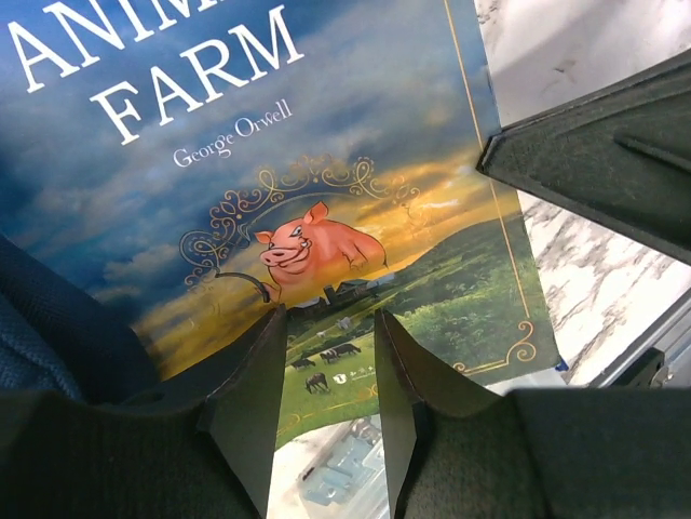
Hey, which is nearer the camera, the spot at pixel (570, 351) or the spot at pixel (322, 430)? the spot at pixel (322, 430)
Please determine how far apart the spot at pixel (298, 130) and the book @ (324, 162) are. 1.5 centimetres
